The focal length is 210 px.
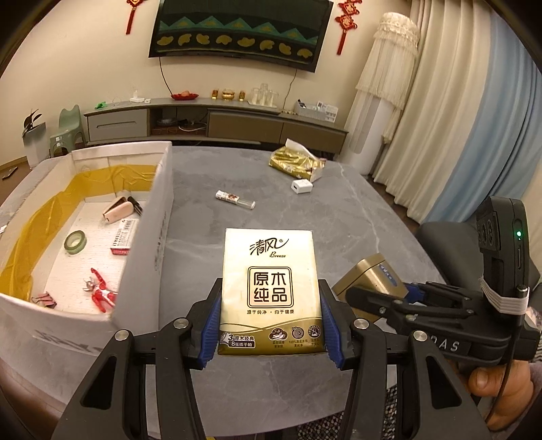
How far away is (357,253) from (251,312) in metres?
0.329

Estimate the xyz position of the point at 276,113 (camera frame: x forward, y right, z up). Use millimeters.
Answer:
(1433, 45, 896)

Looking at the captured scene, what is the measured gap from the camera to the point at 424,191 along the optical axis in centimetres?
133.2

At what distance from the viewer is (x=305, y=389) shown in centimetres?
18.2

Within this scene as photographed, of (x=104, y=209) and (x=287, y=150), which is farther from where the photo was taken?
(x=287, y=150)

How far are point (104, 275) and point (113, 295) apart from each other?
5.3cm

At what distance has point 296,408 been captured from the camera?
0.163 m

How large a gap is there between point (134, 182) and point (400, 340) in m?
0.426

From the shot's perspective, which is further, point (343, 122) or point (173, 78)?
point (343, 122)

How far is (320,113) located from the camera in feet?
5.476

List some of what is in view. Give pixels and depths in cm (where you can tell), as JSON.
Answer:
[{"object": "white charger", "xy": [301, 186], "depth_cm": 47.7}, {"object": "tea tin", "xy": [373, 274], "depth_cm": 15.3}, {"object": "binder clip", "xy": [44, 300]}, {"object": "TV cabinet", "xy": [217, 122], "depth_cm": 137.2}, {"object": "white cardboard box", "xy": [159, 220], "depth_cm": 23.3}, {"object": "tape roll", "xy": [75, 242]}]

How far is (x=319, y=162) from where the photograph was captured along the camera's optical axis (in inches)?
20.97

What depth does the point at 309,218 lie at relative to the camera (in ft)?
1.389

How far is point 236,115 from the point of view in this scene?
136.4cm

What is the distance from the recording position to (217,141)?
1575 millimetres

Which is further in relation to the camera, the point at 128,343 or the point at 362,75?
the point at 362,75

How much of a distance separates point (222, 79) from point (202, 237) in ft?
5.666

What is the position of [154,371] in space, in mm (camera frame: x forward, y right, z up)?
(160, -126, -154)
